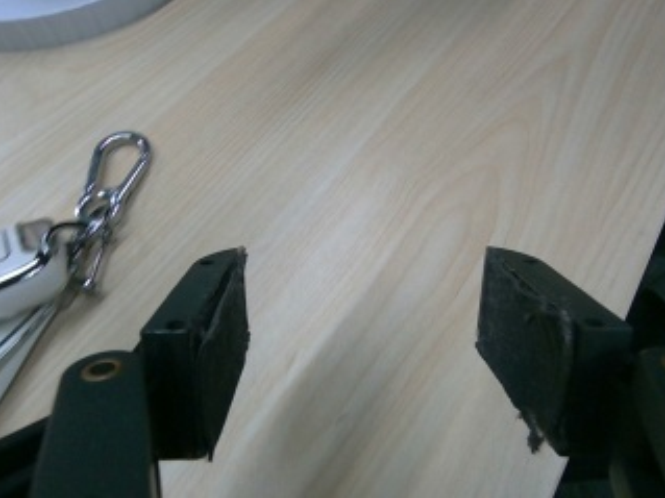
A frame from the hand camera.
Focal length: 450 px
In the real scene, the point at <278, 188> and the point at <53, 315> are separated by 9 centimeters, point to point.
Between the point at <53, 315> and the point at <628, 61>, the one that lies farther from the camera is the point at <628, 61>.
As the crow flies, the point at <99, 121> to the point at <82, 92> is 2 centimeters.
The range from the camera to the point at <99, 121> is 19 centimeters.
